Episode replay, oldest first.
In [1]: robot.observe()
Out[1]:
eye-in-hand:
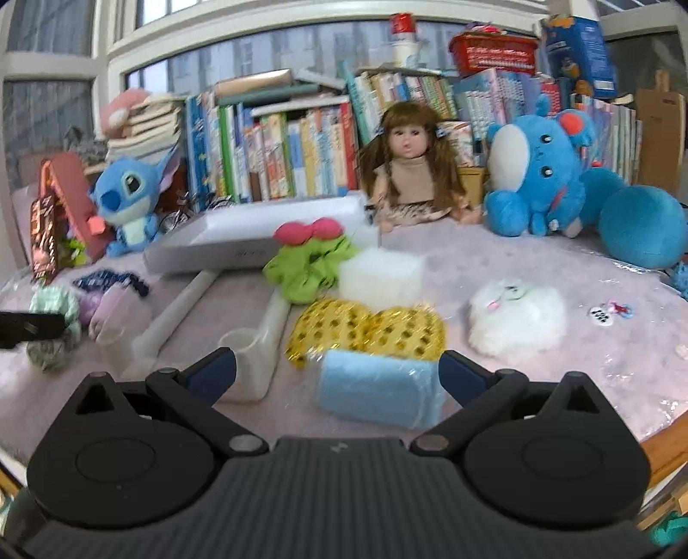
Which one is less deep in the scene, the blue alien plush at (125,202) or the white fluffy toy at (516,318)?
white fluffy toy

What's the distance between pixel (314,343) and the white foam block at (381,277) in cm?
8.7

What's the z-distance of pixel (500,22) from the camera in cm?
59.5

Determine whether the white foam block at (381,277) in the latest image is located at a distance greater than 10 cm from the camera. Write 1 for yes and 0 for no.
1

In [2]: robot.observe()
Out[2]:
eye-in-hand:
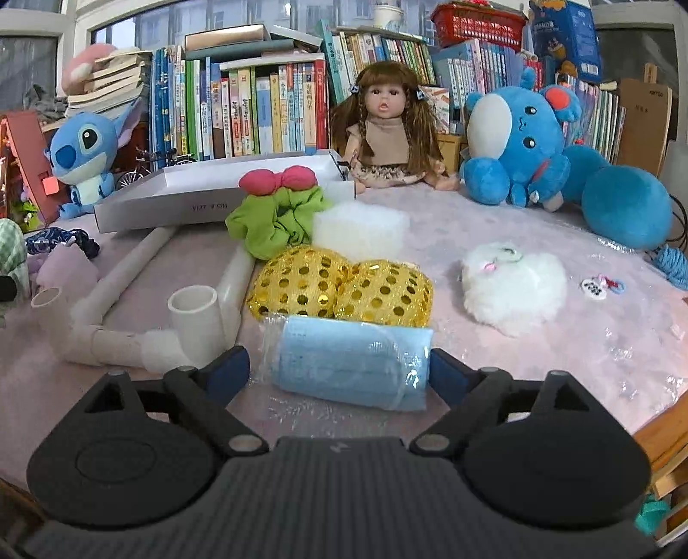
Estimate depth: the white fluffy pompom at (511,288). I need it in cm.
18.3

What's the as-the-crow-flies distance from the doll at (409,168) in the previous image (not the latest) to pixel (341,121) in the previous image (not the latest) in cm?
18.9

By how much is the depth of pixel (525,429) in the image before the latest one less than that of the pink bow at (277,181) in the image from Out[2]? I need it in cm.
20.9

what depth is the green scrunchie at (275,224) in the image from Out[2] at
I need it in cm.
25.6

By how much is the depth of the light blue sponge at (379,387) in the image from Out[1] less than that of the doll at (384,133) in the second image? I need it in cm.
31.3

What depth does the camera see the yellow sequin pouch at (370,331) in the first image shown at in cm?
21.5

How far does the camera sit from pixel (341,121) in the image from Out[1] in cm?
60.1

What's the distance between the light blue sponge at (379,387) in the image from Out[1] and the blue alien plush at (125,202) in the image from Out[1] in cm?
53.7

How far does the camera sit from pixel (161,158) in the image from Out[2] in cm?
52.8

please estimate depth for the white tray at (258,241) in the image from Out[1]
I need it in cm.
34.9

